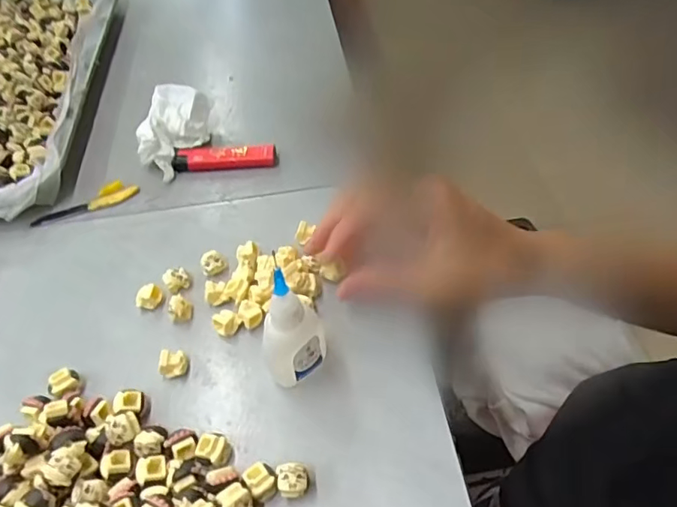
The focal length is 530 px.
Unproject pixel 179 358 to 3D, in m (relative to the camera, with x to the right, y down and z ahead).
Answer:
(-0.091, 0.060, 0.301)

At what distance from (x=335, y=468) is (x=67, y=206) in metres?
0.282

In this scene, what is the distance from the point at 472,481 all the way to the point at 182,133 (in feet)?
2.791

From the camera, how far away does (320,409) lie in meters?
0.289

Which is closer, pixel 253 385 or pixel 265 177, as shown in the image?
pixel 253 385

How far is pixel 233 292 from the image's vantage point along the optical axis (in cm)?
32.7

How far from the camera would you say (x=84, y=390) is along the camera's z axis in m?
0.301

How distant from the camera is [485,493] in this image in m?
0.446

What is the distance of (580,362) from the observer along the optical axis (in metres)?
0.691

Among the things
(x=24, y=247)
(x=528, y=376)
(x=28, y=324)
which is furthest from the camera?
(x=528, y=376)

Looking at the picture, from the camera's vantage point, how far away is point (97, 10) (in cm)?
55.6

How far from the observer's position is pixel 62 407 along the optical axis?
0.268m

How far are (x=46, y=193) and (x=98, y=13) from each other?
0.879ft

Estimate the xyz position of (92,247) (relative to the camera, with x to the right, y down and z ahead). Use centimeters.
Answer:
(-17.3, -0.4, 36.9)

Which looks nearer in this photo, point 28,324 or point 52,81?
point 28,324

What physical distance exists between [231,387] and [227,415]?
0.016 metres

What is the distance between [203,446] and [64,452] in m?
0.066

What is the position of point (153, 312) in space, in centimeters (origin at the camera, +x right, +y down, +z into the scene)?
(-11.7, 3.7, 33.3)

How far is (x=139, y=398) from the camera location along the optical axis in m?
0.286

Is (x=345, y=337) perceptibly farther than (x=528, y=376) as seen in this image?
No

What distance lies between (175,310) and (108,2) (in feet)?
1.391

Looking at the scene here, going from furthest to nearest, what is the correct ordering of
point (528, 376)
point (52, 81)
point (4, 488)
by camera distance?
point (528, 376) > point (52, 81) > point (4, 488)

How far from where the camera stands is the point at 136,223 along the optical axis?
384mm
